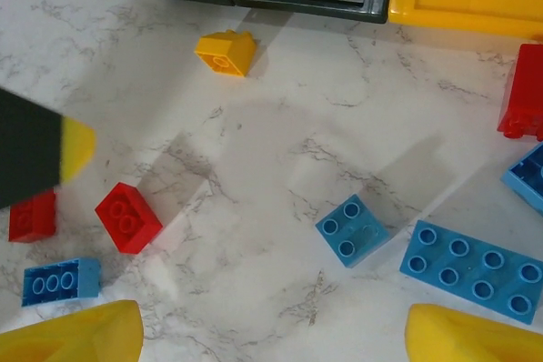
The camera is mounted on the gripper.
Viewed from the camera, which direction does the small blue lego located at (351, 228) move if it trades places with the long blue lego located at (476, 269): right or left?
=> Right
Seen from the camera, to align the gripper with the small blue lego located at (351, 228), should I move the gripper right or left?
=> Right
